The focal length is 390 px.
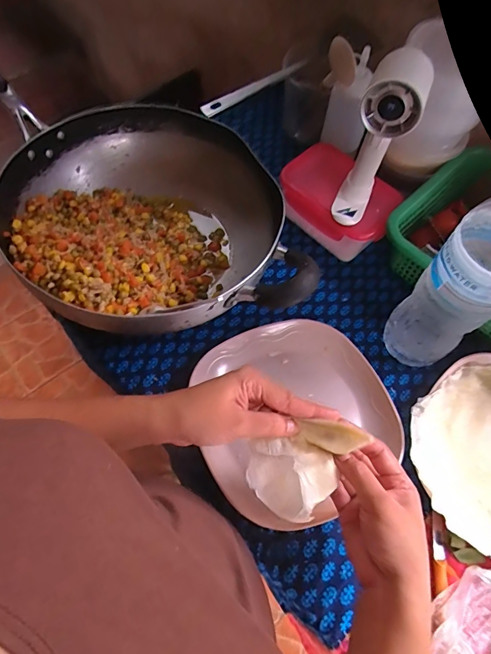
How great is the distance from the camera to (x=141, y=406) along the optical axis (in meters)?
0.322

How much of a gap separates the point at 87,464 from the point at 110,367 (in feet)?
0.797

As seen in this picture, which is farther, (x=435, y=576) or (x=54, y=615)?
(x=435, y=576)

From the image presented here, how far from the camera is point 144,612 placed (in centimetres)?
18.1

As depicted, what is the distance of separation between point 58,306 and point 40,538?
0.842 ft

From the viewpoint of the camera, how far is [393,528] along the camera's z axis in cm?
29.7

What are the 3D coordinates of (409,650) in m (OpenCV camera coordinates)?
(0.111, 0.219, 0.266)

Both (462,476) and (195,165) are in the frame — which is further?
(195,165)

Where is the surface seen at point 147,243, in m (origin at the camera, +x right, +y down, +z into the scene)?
(-0.126, -0.107, 0.505)

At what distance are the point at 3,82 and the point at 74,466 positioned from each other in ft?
1.476

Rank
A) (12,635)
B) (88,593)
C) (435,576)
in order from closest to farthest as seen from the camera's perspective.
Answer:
1. (12,635)
2. (88,593)
3. (435,576)

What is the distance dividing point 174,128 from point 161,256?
7.17 inches

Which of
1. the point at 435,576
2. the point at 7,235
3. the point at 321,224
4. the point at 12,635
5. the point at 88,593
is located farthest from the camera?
the point at 321,224

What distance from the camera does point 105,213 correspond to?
503 mm

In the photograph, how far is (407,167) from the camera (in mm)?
523

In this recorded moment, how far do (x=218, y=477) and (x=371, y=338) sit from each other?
0.850 feet

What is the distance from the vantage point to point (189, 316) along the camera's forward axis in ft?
1.294

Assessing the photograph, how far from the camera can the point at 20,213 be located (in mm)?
461

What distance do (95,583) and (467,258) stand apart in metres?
0.350

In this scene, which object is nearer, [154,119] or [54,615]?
[54,615]

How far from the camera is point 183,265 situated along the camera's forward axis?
0.514 m

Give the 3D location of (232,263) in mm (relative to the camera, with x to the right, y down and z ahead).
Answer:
(-17, -85, 524)

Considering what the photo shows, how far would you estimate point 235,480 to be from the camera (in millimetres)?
396
